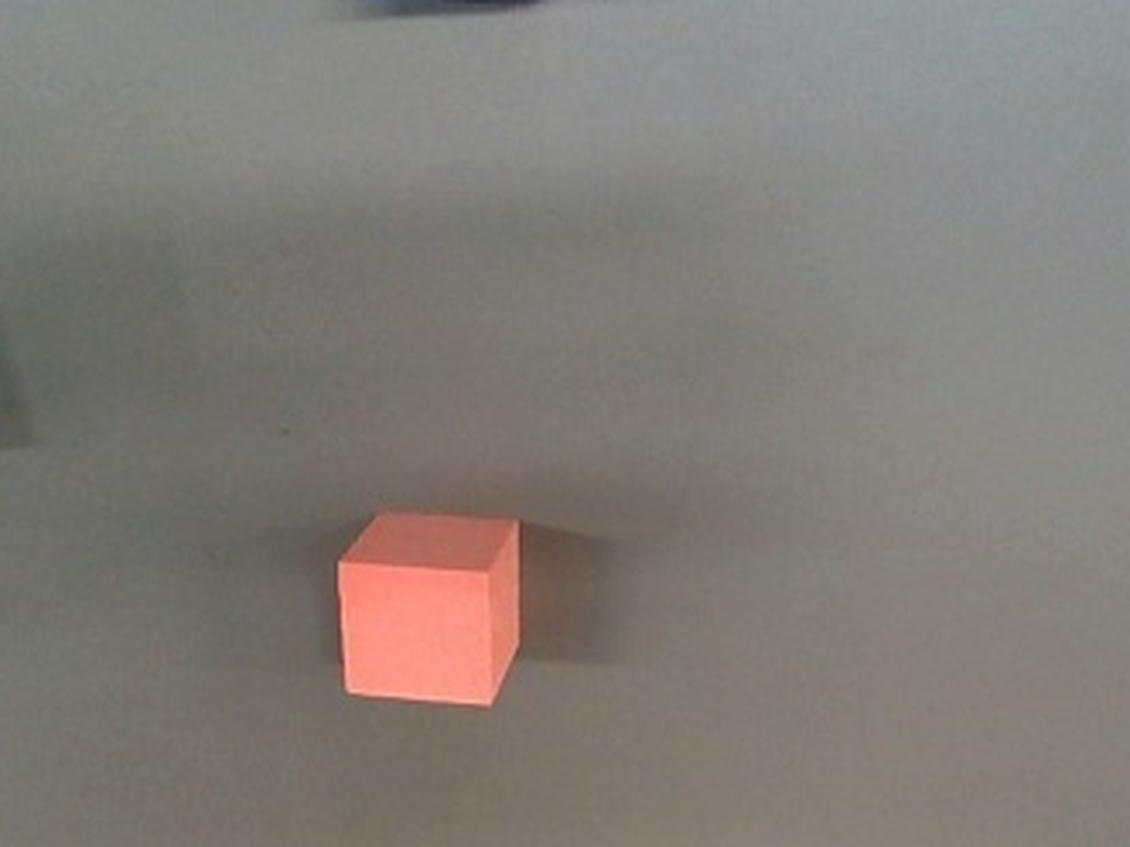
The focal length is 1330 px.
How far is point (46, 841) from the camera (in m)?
0.676
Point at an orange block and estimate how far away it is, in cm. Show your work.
Pixel: (428, 582)
Opposite edges: (428, 517), (428, 698)
Apparent span = 698 − 517 = 181 px
Actual span ≈ 7.9 cm
Distance from the camera = focal length × actual span ÷ apparent span = 1330 × 7.9 ÷ 181 = 58.0 cm
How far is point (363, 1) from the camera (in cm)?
49.6
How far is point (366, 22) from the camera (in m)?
0.499
